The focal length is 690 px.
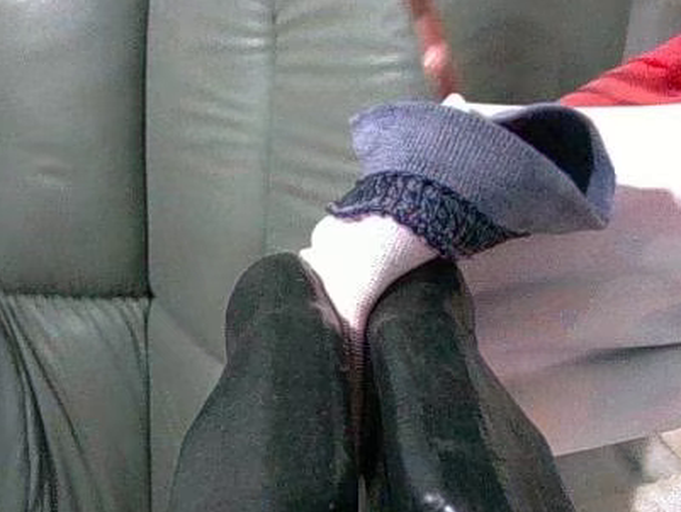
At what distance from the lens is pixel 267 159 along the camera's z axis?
25.29 inches

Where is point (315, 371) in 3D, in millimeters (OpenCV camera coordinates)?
(-3, 11, 66)

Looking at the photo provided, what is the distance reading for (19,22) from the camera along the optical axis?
812 mm

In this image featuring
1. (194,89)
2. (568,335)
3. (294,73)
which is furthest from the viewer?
(194,89)

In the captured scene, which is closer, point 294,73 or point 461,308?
point 461,308

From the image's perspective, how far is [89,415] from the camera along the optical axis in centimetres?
92.8

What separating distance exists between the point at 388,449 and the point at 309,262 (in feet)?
0.091

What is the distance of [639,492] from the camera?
85.2cm

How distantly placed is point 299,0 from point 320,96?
87mm

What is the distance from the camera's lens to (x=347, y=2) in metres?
0.516

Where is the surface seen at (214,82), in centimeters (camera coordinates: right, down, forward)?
(-13.2, -18.1, 70.0)

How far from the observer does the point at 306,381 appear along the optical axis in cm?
6.5

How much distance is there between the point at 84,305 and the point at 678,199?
0.925 m

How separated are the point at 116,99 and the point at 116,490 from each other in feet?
1.795

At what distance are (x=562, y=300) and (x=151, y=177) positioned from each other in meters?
0.807

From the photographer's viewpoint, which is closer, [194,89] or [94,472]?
[194,89]

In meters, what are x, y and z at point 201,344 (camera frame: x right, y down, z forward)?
(-0.169, 0.106, 0.807)

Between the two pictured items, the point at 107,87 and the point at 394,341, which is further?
the point at 107,87

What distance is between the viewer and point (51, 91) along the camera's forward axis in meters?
0.828

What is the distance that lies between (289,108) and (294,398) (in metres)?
0.555

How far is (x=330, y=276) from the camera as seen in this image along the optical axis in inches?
3.12

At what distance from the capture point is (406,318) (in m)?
0.073

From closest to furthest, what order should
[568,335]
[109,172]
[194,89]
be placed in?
[568,335] < [194,89] < [109,172]
